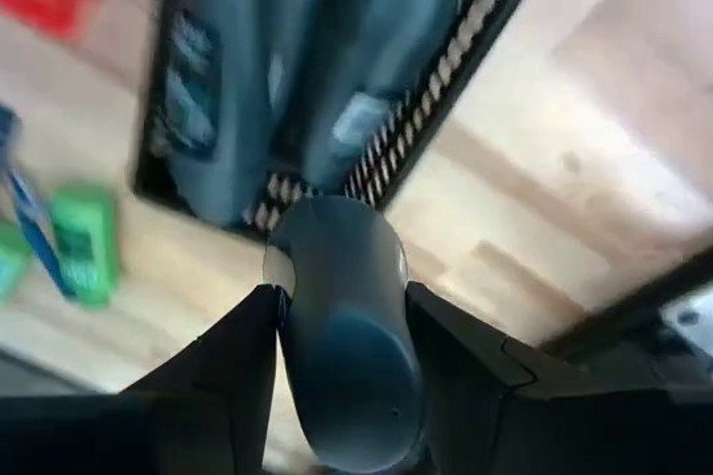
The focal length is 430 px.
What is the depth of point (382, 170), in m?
0.195
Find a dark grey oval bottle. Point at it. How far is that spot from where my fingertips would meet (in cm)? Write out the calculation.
Where the fingertips would meet: pixel (347, 308), depth ~ 10.9 cm
Dark grey oval bottle: pixel (341, 302), depth ~ 8.3 cm
Ahead = object depth - fingertip depth = 8.3 - 10.9 = -2.6 cm
Right of the fingertips ~ -0.4 cm
Down from the fingertips ~ -0.6 cm
Distance = sqrt(ahead**2 + right**2 + down**2) = sqrt((-2.6)**2 + (-0.4)**2 + (-0.6)**2) = 2.7 cm
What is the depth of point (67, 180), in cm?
27.2
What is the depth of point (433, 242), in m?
0.262
